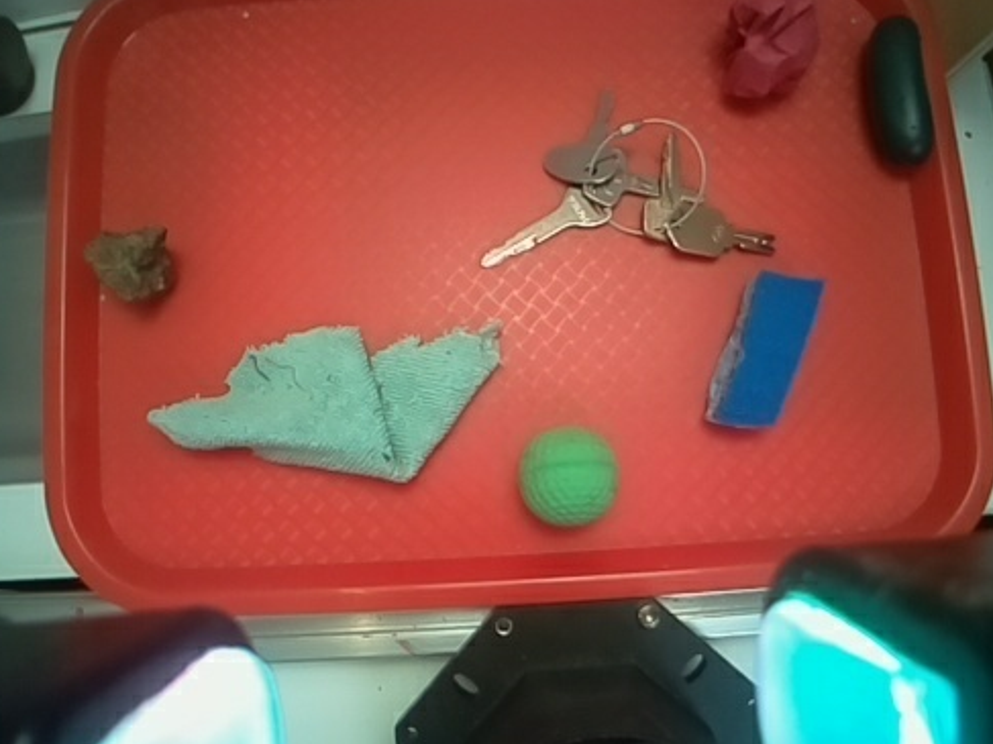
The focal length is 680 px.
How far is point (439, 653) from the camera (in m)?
0.28
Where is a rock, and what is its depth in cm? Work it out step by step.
Pixel: (129, 263)
Opposite edges: (92, 270), (171, 262)
Apparent size = √((171 − 92)² + (270 − 262)²) = 79 px
True size ≈ 3.2 cm
Distance = focal length × true size ÷ apparent size = 680 × 3.2 ÷ 79 = 27.5 cm
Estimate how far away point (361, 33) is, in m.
0.31
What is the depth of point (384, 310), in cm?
29.7
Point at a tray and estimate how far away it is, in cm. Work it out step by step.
Pixel: (414, 569)
Opposite edges: (48, 290), (969, 245)
Apparent size = √((969 − 48)² + (290 − 245)²) = 922 px
True size ≈ 41.1 cm
Distance = focal length × true size ÷ apparent size = 680 × 41.1 ÷ 922 = 30.3 cm
